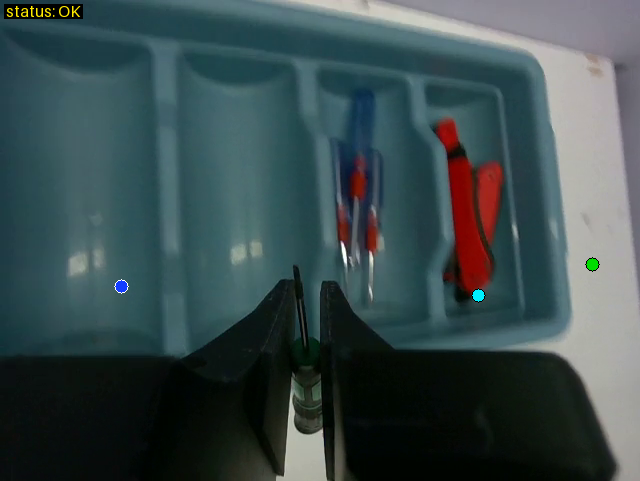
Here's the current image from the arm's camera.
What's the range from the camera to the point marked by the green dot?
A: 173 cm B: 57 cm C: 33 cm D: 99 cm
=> B
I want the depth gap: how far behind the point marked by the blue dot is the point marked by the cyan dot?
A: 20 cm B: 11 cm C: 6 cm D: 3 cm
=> B
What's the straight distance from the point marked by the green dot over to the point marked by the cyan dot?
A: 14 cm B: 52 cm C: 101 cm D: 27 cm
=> D
